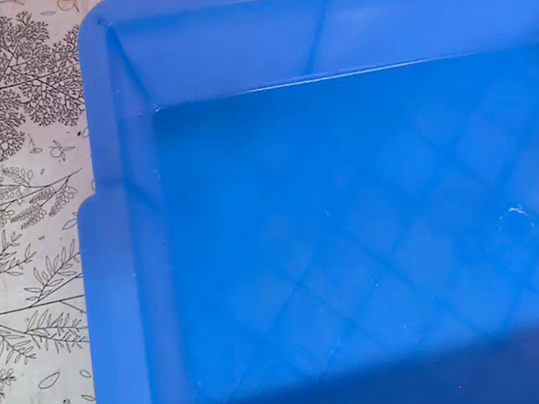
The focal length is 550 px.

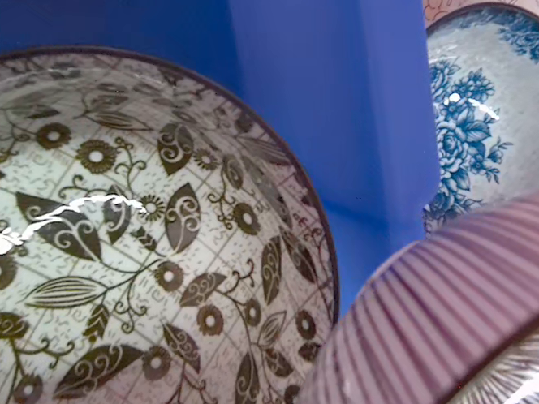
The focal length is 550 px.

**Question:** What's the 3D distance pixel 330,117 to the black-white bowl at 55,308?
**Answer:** 9.9 cm.

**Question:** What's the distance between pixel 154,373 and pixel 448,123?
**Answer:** 16.9 cm.

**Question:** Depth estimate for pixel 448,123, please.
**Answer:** 25.6 cm.

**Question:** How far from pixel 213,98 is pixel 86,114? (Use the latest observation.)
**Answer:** 4.4 cm.

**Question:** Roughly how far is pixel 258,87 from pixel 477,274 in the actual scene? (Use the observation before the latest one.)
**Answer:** 16.0 cm.

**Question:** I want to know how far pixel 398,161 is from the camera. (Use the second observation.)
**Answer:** 14.6 cm.

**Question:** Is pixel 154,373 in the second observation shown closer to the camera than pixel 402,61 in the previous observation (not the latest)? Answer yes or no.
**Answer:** Yes.

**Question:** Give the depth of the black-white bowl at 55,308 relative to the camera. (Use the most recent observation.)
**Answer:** 17.1 cm.

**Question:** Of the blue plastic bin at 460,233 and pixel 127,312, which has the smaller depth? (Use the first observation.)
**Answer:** Pixel 127,312.

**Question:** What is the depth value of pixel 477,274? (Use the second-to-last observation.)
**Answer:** 30.7 cm.

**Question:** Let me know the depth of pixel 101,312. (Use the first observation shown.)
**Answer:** 20.8 cm.

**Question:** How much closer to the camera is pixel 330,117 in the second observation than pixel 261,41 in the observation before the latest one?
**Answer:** 9.9 cm.

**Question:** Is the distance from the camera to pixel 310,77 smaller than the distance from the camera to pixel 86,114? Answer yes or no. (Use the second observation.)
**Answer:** No.

